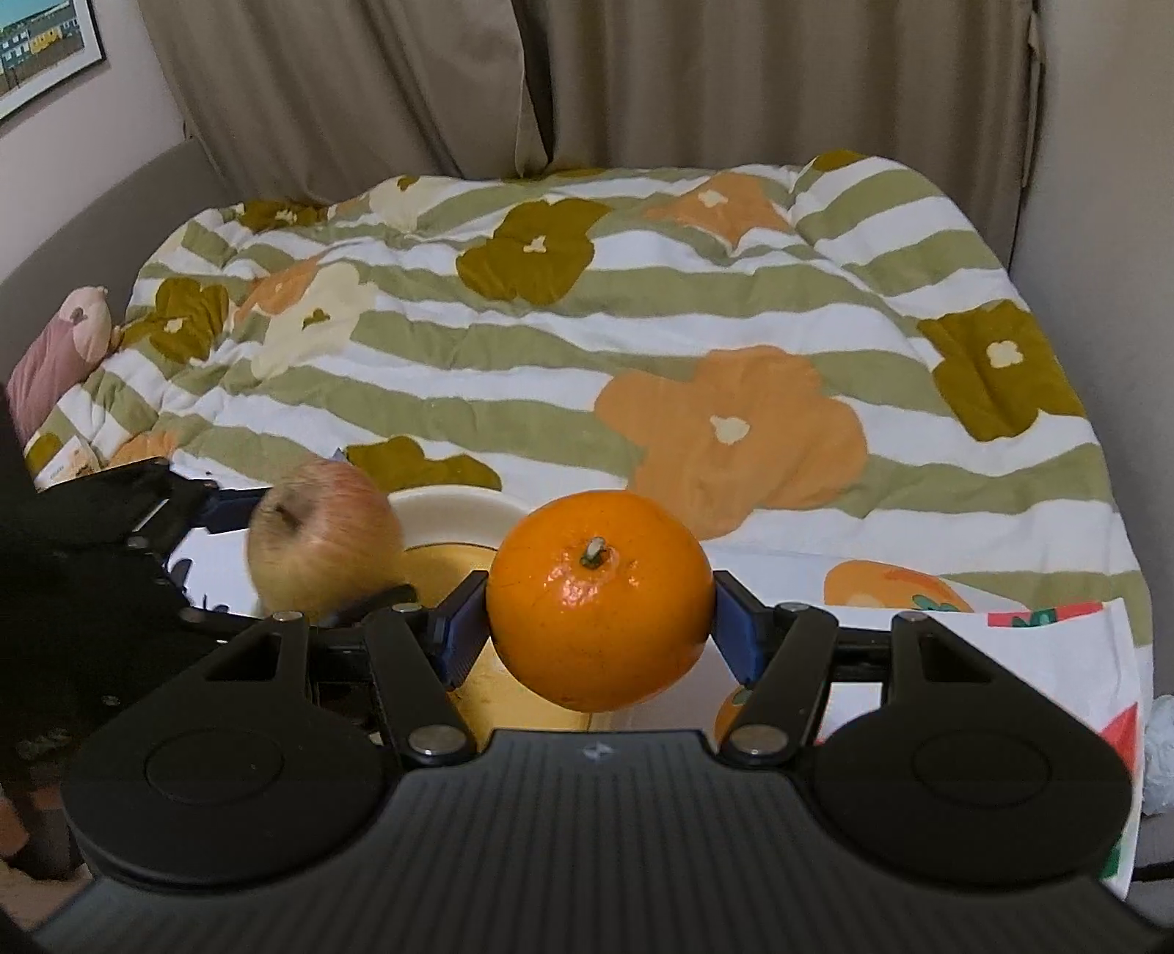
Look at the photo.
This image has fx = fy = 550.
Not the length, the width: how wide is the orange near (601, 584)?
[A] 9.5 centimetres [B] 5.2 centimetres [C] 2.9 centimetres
[B] 5.2 centimetres
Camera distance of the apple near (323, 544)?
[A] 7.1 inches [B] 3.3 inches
[A] 7.1 inches
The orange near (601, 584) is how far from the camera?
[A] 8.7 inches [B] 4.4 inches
[B] 4.4 inches
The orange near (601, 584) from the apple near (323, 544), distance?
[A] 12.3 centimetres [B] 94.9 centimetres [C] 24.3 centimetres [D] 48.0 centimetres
[A] 12.3 centimetres
